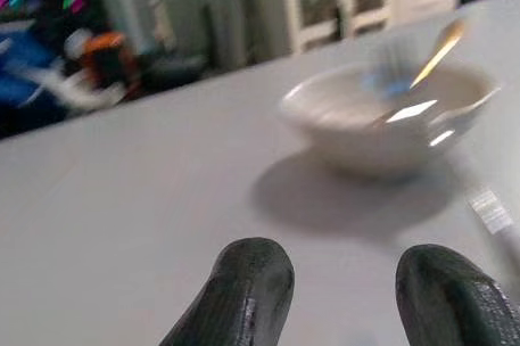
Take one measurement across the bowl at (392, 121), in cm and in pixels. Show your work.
True size ≈ 13.2 cm
Endpoints: (284, 120), (472, 122)
Apparent size = √((472 - 284)² + (122 - 120)²) = 188 px
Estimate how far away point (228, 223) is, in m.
0.335
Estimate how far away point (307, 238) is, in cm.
30.8
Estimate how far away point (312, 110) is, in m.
0.390
